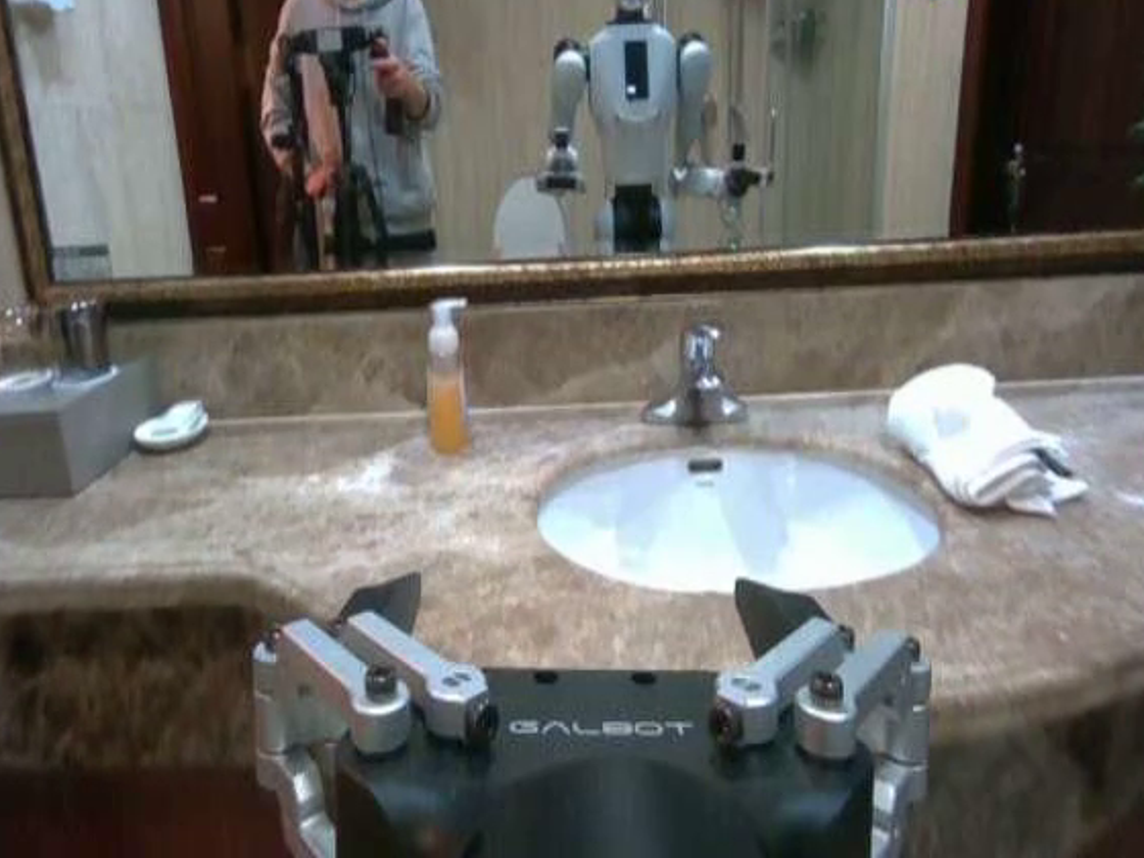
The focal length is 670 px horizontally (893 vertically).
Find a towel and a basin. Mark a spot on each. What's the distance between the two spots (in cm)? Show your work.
Towel: pixel (975, 436), depth ≈ 61.3 cm
Basin: pixel (736, 517), depth ≈ 62.1 cm
Gap in the image plane ≈ 22.8 cm
Depth gap = 62.1 − 61.3 = 0.8 cm
Total distance = √(gap in the image plane² + depth gap²) = √(22.8² + 0.8²) = 22.8 cm
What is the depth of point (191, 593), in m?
0.567
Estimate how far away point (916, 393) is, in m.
0.674
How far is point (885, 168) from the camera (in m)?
1.948
